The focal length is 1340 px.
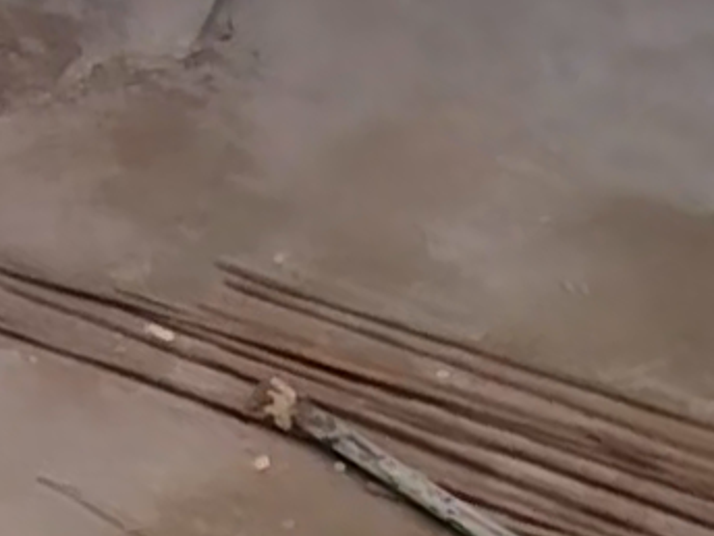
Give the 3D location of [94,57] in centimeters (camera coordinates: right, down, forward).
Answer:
(-46.1, -37.0, 231.6)

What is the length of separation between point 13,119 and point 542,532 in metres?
1.116

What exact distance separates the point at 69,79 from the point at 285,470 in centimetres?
93.4

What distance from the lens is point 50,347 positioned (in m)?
1.929

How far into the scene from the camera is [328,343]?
6.286 ft

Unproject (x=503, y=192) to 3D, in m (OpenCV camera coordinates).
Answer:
(0.228, -0.120, 2.088)

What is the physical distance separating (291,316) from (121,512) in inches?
15.63

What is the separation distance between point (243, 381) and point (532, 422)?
398mm

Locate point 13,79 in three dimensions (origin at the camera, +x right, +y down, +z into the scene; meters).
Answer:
(-0.623, -0.341, 2.392)

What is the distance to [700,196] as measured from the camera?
211.0cm

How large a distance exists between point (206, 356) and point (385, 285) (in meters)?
0.288

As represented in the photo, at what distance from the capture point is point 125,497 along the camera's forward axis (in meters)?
1.734

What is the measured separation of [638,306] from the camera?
6.261ft

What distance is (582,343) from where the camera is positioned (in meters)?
1.890

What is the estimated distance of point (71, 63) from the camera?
91.59 inches

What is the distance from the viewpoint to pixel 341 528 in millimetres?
1694

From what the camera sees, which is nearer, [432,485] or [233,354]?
[432,485]

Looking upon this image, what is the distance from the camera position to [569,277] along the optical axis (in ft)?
6.427

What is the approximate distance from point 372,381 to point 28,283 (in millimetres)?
551
